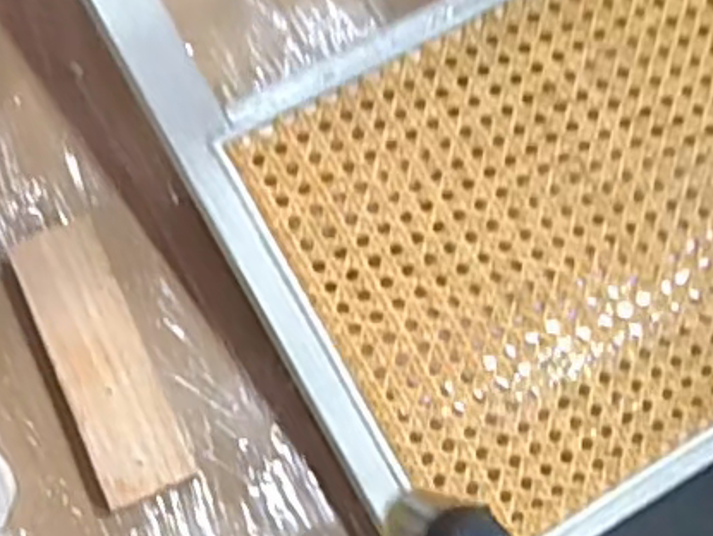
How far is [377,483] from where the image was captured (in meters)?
0.517

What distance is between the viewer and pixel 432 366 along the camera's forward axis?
531mm

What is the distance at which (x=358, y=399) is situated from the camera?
52.1 cm

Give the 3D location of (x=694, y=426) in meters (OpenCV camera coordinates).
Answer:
(0.192, 0.092, 0.568)

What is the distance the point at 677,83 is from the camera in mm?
581

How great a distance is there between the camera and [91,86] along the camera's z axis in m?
0.597

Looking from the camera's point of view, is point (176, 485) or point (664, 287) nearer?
point (176, 485)

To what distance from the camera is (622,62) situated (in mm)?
580

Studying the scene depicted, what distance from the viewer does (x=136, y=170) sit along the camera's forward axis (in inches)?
23.15

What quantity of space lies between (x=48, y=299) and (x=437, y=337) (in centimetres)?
21.8

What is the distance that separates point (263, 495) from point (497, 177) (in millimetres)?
225

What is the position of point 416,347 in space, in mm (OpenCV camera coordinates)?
(32, 44, 529)

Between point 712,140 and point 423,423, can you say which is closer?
point 423,423

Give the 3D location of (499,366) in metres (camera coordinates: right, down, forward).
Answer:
(0.078, 0.055, 0.541)

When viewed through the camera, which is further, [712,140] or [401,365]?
[712,140]

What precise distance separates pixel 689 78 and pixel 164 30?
30.3 cm

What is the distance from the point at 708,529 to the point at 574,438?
0.847m

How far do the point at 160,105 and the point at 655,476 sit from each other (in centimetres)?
34.5

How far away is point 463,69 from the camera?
565 mm

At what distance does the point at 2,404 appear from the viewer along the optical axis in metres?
0.541

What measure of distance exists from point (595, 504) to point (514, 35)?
271 mm
